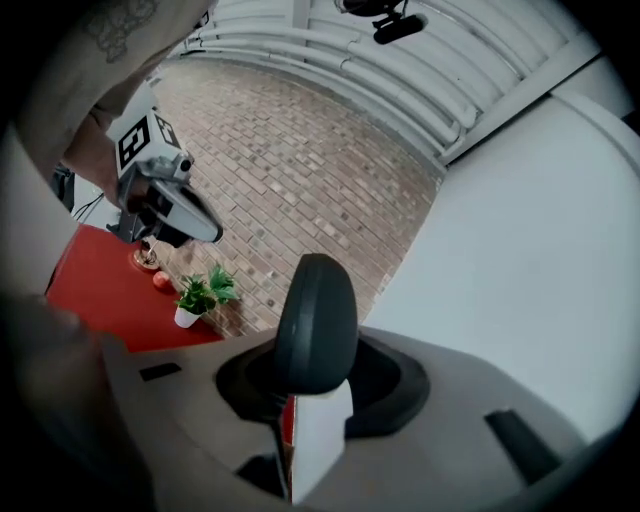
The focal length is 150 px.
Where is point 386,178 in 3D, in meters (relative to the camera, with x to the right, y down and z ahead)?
(0.408, -0.487, 0.894)

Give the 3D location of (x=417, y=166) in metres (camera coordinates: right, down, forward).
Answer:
(0.713, -0.660, 0.958)

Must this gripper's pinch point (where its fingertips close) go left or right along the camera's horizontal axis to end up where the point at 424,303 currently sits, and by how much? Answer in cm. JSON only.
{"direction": "right", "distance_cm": 38.2}

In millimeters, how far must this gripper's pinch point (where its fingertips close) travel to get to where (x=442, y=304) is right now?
521

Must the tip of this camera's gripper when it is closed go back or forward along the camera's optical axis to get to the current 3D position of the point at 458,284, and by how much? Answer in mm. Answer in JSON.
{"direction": "forward", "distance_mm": 296}

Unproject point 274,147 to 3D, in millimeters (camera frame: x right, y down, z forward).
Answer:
(-309, -655, 807)

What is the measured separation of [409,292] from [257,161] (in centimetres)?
107.4

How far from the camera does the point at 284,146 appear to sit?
0.82m

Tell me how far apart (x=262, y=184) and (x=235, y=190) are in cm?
15.9

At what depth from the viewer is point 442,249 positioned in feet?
1.93

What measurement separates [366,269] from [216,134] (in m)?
1.34

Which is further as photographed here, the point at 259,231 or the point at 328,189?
the point at 328,189

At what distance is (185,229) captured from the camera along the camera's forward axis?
5.70 inches

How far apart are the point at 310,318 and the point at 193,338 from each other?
755 millimetres

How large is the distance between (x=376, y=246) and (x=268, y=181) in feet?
2.34

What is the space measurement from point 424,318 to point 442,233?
467 mm

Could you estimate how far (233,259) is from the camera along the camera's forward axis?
28.00 inches

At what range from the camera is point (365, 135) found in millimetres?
917

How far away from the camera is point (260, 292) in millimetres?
715

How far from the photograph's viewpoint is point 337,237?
0.80 meters

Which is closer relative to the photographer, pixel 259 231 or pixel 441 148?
pixel 259 231

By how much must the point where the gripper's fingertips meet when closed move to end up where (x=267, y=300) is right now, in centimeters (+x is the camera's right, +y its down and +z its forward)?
(-27.7, 18.7, 60.9)

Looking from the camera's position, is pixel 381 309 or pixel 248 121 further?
pixel 248 121

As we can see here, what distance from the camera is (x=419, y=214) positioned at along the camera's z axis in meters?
0.90

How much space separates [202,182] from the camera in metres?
0.72
